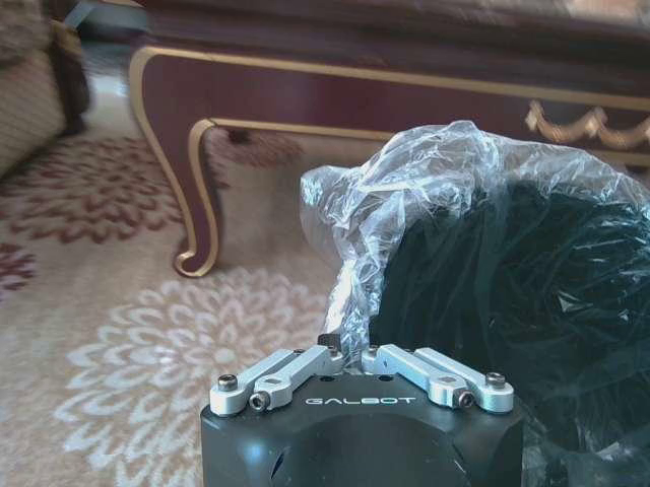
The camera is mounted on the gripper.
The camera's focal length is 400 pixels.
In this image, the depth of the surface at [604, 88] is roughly 0.59 meters.
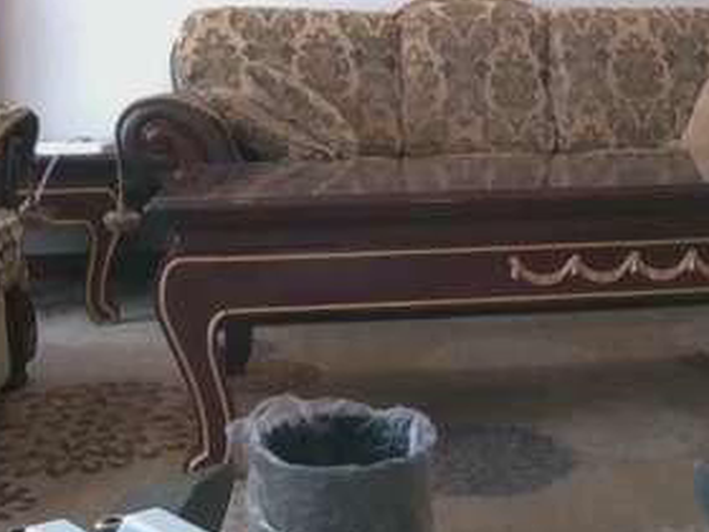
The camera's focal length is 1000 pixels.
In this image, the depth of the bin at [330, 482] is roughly 1.08 meters.
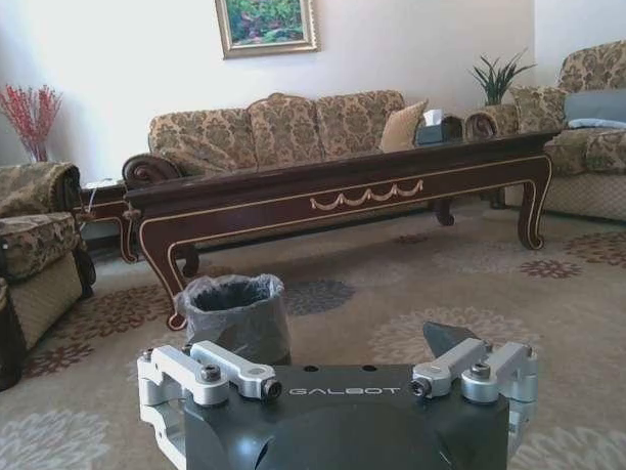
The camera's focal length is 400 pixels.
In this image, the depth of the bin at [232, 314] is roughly 0.80 meters.
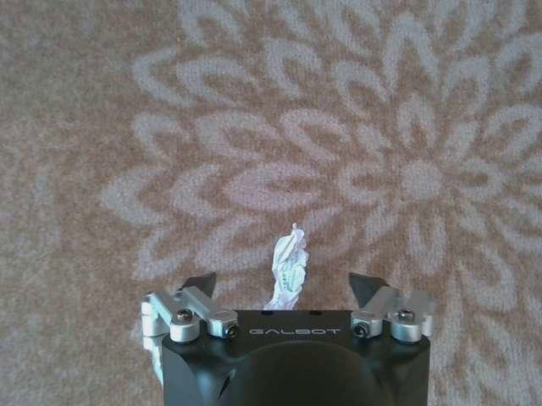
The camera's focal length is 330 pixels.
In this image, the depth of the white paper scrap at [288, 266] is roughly 0.23 meters.
